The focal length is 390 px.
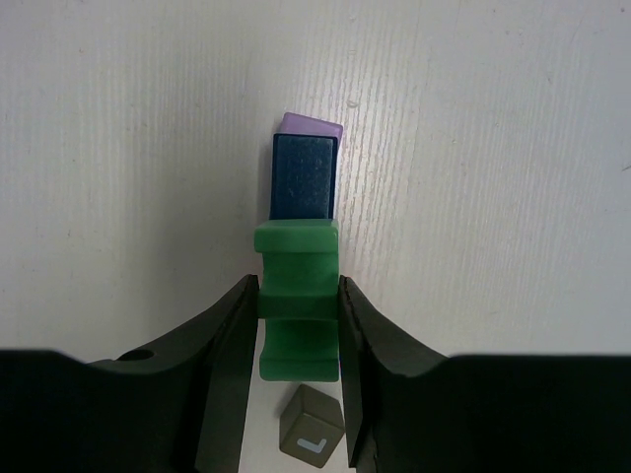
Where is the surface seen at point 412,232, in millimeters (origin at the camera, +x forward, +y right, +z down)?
(232, 58, -6)

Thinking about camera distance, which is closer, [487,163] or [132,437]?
[132,437]

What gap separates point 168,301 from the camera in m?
0.228

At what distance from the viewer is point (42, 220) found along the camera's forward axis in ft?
0.705

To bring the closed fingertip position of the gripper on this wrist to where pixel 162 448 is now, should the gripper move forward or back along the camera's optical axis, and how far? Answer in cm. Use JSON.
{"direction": "back", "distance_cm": 8.8}

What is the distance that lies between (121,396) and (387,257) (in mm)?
199

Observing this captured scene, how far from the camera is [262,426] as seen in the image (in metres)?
0.247

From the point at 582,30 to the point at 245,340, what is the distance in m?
0.252

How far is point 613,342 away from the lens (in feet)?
0.837

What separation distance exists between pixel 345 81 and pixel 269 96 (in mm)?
43

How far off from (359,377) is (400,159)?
0.544 feet

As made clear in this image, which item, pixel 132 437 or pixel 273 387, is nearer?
pixel 132 437

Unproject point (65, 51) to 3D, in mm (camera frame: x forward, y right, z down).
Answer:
(201, -132, -101)

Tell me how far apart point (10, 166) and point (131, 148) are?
6.6 centimetres

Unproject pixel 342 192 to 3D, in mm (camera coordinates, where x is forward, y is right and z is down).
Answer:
(225, 16, -29)

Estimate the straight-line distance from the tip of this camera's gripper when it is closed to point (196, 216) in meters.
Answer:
0.100

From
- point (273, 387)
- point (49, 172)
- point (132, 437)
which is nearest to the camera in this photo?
point (132, 437)

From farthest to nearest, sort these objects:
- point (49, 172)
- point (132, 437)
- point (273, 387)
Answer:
point (273, 387)
point (49, 172)
point (132, 437)

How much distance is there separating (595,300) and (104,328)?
0.310m

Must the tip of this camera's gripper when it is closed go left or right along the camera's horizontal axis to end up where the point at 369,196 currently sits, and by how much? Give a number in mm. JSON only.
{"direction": "right", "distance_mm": 38}

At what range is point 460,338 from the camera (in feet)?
0.809

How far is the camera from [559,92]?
224mm

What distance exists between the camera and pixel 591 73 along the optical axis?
22.4 centimetres

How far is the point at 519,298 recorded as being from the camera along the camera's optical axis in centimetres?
24.5

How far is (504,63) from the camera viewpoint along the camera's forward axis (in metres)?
0.219

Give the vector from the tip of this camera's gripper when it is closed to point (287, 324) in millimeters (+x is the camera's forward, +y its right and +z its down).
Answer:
(-1, -5, 15)
